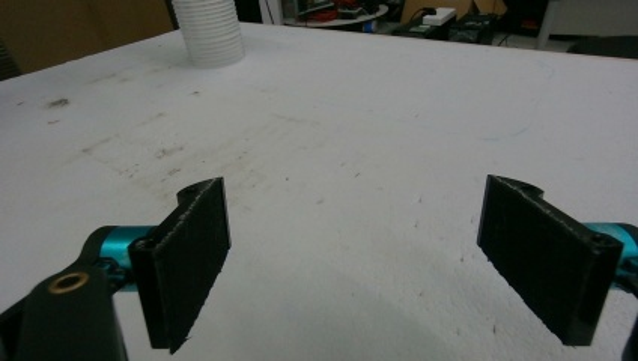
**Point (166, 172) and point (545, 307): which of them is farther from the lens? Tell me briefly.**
My answer is point (166, 172).

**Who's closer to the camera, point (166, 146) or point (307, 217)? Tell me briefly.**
Point (307, 217) is closer.

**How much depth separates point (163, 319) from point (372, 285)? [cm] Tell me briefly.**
About 7.9 centimetres.

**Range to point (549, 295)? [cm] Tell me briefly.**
It's about 7.2 centimetres away.

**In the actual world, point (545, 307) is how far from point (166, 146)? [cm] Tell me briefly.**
I get 25.7 centimetres.

